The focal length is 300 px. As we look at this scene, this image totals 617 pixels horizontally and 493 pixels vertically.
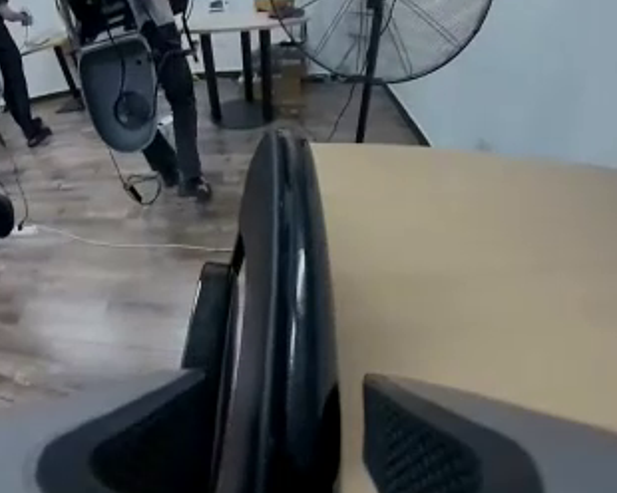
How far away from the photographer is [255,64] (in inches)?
94.25

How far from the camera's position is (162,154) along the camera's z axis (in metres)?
1.474

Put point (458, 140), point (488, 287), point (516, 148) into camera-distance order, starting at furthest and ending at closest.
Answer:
point (458, 140)
point (516, 148)
point (488, 287)

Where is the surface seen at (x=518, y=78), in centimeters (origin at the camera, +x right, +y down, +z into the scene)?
(93.2, -71.7, 107.0)

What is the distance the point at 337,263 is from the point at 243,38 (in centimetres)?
238.1

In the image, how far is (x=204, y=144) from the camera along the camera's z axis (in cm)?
193.4

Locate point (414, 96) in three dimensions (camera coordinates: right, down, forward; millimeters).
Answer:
(831, -1140, 2095)

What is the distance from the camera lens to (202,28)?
4.716 feet

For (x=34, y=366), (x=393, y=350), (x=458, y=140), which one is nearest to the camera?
(x=393, y=350)

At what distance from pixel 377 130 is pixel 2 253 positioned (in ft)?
8.581

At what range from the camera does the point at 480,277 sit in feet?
1.239

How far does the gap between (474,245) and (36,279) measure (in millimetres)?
1746

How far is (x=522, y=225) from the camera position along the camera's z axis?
1.473ft

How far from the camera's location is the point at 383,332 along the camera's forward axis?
12.66 inches

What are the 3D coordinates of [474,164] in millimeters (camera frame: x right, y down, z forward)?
(336, -162, 556)

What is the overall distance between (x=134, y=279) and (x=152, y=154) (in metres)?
0.697

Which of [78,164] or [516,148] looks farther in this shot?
[78,164]

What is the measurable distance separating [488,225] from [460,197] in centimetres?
6.9

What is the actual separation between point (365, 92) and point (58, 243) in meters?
1.707

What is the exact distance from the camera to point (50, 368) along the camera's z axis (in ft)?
2.959

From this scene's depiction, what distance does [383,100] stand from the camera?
2.556 m

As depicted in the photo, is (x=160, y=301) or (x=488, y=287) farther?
(x=160, y=301)
